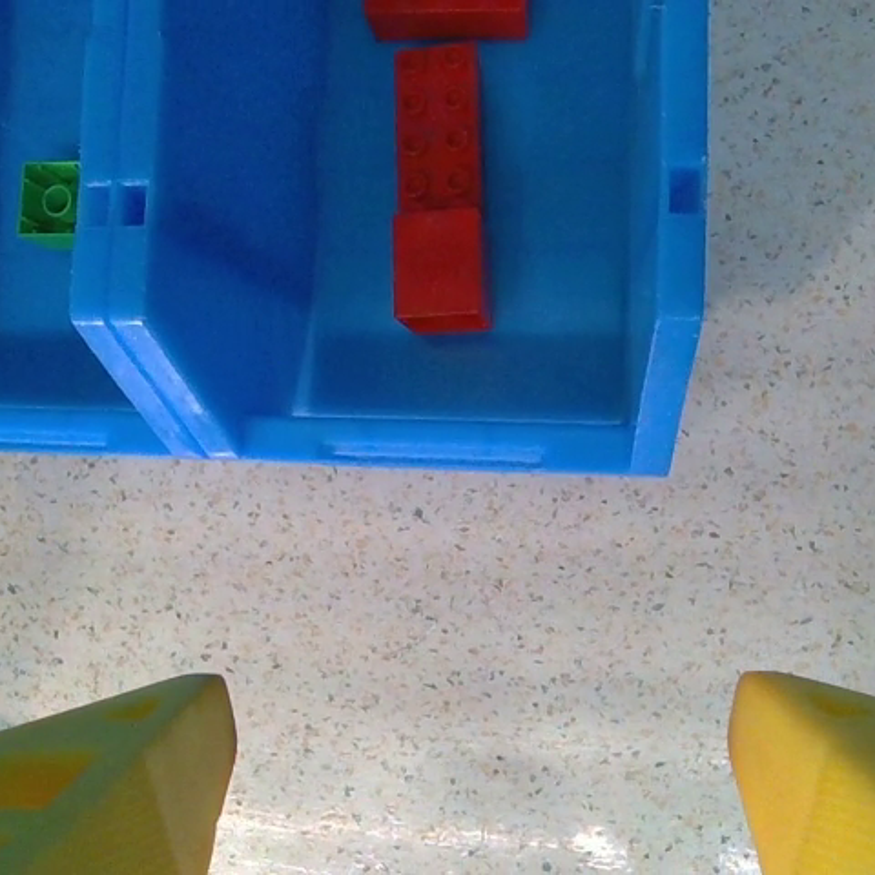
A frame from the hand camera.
(1) Pulling a blind down over this picture from the top, which disappears first: the red lego at <440, 272> or the red studded plastic brick at <436, 81>? Return JSON.
Solution: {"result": "the red studded plastic brick"}
(2) Turn the image a quarter turn counterclockwise. Which of the red studded plastic brick at <436, 81> or the red lego at <440, 272> would then be further right? Return JSON.
Solution: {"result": "the red lego"}
